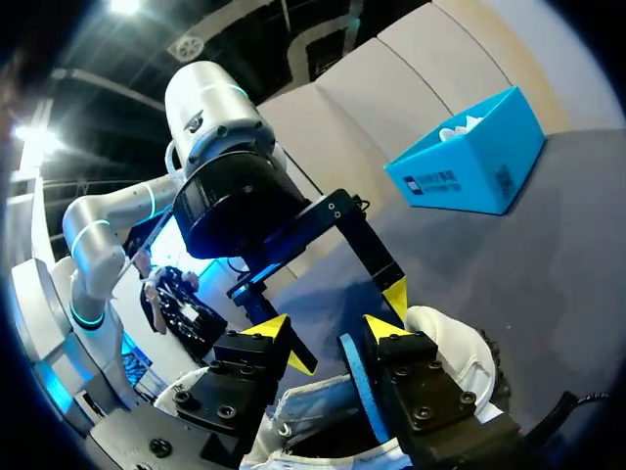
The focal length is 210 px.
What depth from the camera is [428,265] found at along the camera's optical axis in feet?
1.008

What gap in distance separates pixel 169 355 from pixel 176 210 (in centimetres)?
270.5

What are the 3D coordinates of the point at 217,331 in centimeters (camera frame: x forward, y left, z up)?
(124.9, 79.3, -65.9)

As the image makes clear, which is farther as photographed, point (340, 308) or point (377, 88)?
point (377, 88)

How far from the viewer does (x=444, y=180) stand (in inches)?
13.22

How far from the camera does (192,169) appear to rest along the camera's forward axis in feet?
0.457

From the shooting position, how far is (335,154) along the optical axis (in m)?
1.565

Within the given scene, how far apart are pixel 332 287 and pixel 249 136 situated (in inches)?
17.36

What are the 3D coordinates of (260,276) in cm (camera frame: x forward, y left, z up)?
(16.1, 5.4, -2.9)

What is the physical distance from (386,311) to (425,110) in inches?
73.67

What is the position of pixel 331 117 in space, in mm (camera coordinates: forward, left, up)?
(1571, -41, 1084)

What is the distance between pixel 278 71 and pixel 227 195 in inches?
217.62

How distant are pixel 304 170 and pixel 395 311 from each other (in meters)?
1.486

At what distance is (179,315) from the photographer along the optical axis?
107.9cm

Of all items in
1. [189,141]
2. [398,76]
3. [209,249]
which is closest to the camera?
[209,249]

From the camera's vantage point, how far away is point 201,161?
0.137 m

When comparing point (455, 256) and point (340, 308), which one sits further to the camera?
point (340, 308)

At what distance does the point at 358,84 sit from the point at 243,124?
1.897m

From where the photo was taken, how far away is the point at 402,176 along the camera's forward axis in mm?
492

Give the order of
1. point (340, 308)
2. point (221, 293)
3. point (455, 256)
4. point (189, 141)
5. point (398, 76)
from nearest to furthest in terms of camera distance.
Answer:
point (189, 141) < point (455, 256) < point (340, 308) < point (398, 76) < point (221, 293)

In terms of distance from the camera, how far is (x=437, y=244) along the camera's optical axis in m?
0.333

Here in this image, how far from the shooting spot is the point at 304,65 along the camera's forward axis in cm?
375.0
